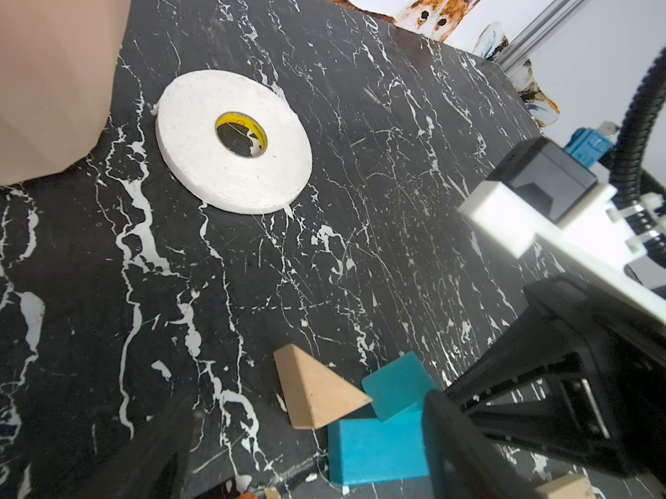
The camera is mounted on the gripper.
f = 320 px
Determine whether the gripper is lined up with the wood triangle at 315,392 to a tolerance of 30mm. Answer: no
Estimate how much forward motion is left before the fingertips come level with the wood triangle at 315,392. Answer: 0.051m
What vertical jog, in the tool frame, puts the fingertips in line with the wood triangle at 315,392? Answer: down by 0.060m
